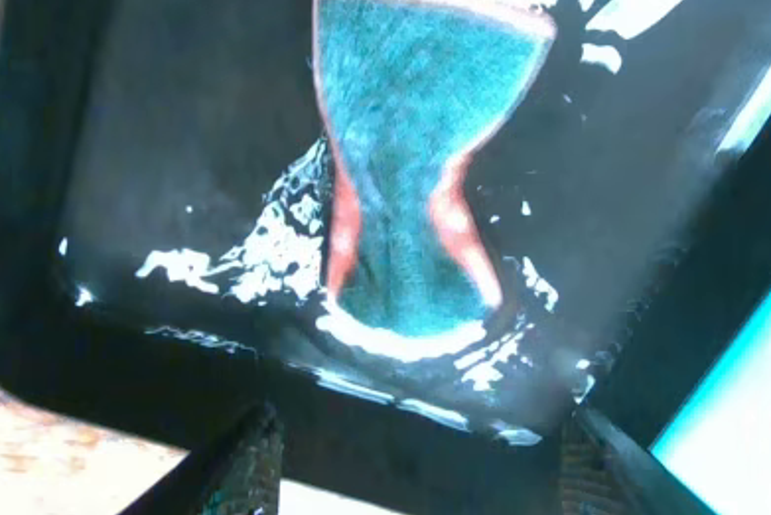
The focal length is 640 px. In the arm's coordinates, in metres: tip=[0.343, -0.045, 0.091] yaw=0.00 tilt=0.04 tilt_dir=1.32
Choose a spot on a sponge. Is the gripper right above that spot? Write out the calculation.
Sponge: pixel (428, 52)
Spot straight below the gripper: (419, 220)
Gap right in the picture ≈ 0.001 m
Gap up in the picture ≈ 0.044 m
Picture right, in the arm's axes = (cos(yaw), sin(yaw)) = (cos(0.00), sin(0.00)) = (1.000, 0.000)
Picture up, in the arm's axes = (-sin(yaw), cos(yaw)) = (0.000, 1.000)
Move = gap right · picture right + gap up · picture up = 0.001 · (1.000, 0.000) + 0.044 · (0.000, 1.000) = (0.001, 0.044) m
Target = tip + move = (0.343, -0.045) + (0.001, 0.044) = (0.344, -0.001) m
Length of the move = √(0.001² + 0.044²) = 0.044 m
Lined up (within 0.02 m)? 0.044 ≥ 0.02, so no
